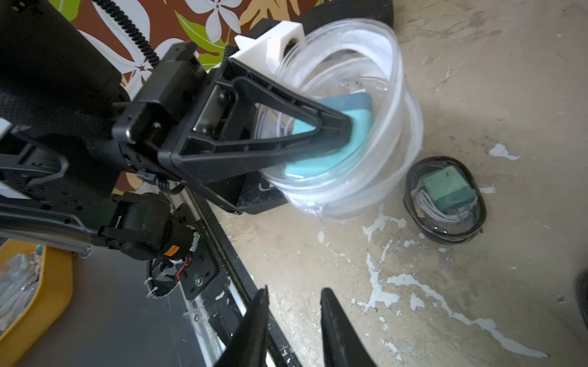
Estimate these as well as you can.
In a Cartesian frame with y pointing up over the image, would subtracting the y of the black-rimmed pouch from the y of the teal plug give a positive or negative number? Format: JSON
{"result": "positive"}

Should someone push the black-rimmed pouch leftward, as the camera sees it, to bring it within the gripper's reach? Format: JSON
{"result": "yes"}

A rope from the camera is just long enough to reach the teal plug. Would it reach the black-rimmed pouch too? Format: JSON
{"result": "no"}

Adding atmospheric haze in post, where far objects fade toward gray, which of the black-rimmed pouch or the teal plug would keep more of its original color? Format: JSON
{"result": "the teal plug"}

